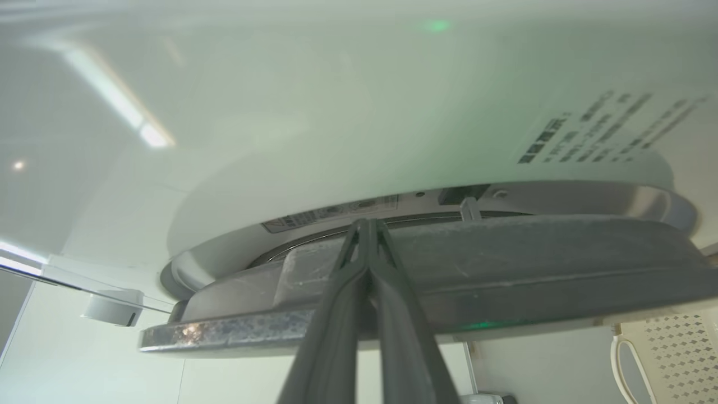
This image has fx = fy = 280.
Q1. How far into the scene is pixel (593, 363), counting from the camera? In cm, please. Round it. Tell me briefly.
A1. Depth: 55 cm.

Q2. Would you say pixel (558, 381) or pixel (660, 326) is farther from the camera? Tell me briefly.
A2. Pixel (558, 381) is further away.

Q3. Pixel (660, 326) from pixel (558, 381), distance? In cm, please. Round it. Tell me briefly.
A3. Close to 41 cm.

